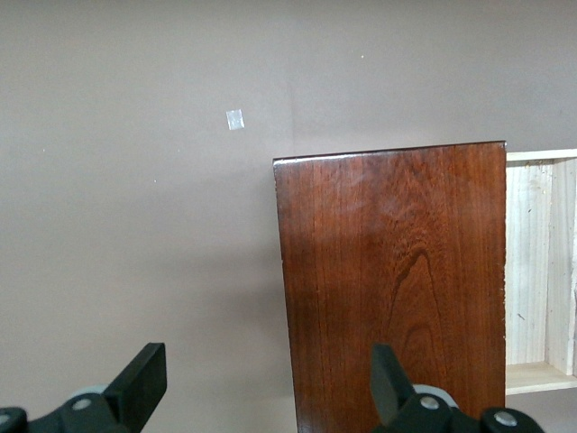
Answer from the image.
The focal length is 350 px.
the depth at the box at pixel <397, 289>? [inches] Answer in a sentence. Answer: In this image, the depth of the box at pixel <397, 289> is roughly 15.6 in.
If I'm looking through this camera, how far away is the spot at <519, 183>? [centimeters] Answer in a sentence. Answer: Along the camera's viewing axis, the spot at <519, 183> is 47.9 cm out.
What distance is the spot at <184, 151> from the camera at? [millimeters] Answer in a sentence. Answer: The estimated depth of the spot at <184, 151> from the camera is 573 mm.
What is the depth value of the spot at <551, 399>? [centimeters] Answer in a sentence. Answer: The camera is separated from the spot at <551, 399> by 65.9 cm.
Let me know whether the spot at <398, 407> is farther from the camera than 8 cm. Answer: Yes
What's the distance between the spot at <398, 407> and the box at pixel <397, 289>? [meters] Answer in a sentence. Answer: The direct distance between the spot at <398, 407> and the box at pixel <397, 289> works out to 0.299 m.
